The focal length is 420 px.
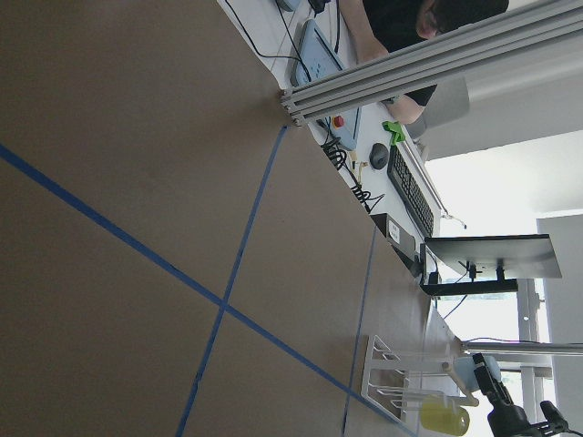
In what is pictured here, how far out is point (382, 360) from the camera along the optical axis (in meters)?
0.880

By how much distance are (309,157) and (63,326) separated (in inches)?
20.92

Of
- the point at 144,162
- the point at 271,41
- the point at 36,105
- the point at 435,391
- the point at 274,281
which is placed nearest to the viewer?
the point at 36,105

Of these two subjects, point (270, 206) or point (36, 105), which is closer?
point (36, 105)

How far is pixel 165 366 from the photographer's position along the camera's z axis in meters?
0.482

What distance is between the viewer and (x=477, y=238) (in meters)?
1.152

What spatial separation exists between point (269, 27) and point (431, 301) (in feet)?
3.003

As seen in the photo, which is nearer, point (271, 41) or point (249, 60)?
point (249, 60)

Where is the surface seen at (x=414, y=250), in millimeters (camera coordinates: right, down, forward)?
(391, 96, 1359)

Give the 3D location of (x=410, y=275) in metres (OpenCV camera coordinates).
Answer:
(0.334, 0.154, 1.195)

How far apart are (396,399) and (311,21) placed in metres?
0.940

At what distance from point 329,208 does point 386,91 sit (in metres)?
0.263

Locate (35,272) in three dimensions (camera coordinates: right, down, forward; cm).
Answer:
(-23.1, 4.7, 38.2)

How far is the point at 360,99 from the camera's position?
69.8 cm

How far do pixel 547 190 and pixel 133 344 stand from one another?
110.45 inches

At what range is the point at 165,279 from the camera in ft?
1.635

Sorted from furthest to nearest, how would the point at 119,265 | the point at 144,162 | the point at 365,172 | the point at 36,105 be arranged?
the point at 365,172 → the point at 144,162 → the point at 119,265 → the point at 36,105

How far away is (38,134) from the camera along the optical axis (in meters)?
0.399

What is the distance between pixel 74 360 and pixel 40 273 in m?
0.089

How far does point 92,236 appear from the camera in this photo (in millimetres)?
432

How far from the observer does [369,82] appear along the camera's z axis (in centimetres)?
66.5

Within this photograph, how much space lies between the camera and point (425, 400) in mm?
865
